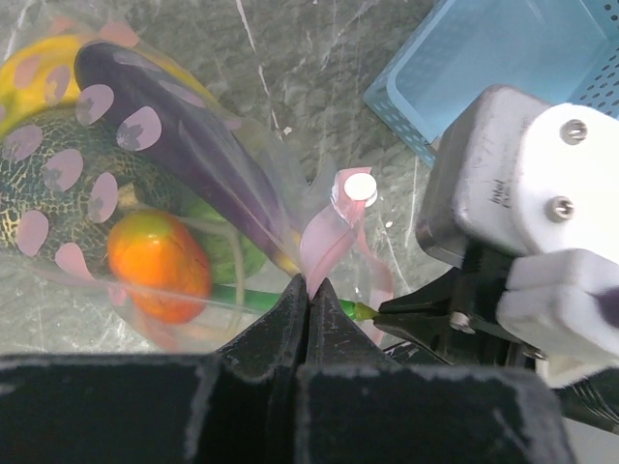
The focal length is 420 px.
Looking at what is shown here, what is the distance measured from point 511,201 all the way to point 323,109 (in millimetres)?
338

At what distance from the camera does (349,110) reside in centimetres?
41.3

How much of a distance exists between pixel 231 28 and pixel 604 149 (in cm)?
35.7

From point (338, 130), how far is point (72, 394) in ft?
1.309

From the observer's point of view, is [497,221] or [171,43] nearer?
[497,221]

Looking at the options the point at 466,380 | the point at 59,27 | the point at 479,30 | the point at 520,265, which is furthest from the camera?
the point at 479,30

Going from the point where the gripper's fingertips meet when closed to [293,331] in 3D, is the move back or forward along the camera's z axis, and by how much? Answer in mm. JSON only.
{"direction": "back", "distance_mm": 55}

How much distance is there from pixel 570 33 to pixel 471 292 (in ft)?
1.672

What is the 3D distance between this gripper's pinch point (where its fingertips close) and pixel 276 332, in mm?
57

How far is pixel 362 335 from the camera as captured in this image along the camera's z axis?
9.0 centimetres

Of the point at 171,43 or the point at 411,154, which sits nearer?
the point at 171,43

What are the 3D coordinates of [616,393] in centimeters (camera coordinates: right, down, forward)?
(9.8, 5.2, 12.6)

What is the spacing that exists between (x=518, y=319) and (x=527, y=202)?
0.082ft

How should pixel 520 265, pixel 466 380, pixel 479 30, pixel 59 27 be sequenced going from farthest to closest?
pixel 479 30
pixel 59 27
pixel 520 265
pixel 466 380

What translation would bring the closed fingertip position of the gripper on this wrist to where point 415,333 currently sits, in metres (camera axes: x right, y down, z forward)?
(0.048, 0.030, 0.046)

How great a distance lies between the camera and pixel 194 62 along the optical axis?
14.69 inches

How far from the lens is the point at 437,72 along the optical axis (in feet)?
1.391

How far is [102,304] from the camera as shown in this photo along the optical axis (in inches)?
14.99

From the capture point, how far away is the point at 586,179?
88 mm

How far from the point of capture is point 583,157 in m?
0.089

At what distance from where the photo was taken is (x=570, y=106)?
0.300ft

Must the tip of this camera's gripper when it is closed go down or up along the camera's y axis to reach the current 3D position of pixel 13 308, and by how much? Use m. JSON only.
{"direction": "down", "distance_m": 0.047}

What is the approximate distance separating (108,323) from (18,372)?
0.392m

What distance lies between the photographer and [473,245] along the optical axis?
94mm

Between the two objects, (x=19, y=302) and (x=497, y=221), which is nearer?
(x=497, y=221)

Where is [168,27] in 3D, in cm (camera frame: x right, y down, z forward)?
(-12.0, -17.6, 36.4)

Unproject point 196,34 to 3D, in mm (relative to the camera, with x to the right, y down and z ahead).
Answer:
(-98, -173, 370)
